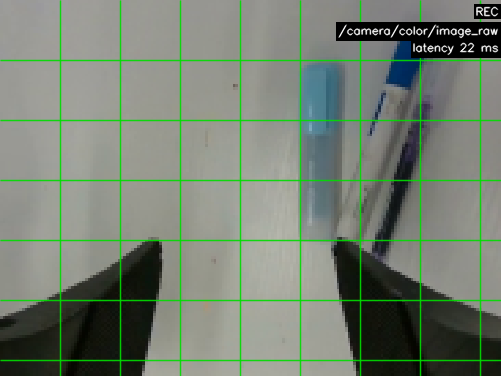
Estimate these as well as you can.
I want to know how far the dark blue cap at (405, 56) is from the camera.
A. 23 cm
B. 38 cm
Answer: A. 23 cm
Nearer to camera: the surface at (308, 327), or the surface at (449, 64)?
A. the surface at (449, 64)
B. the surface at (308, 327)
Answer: A. the surface at (449, 64)
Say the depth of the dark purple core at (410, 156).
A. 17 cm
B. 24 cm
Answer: B. 24 cm
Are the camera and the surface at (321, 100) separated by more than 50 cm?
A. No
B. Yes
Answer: A. No
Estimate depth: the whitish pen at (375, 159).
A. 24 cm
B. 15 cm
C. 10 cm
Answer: A. 24 cm
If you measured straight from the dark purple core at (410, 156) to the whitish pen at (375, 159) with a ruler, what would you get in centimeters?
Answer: 2 cm.
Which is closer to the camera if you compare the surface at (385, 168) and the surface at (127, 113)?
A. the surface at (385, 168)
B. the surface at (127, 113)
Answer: A. the surface at (385, 168)
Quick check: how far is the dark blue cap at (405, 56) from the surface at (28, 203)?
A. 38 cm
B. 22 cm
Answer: A. 38 cm
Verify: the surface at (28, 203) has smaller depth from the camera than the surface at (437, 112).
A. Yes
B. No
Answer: B. No
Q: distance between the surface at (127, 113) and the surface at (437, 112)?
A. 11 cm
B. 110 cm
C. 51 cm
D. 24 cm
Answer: D. 24 cm
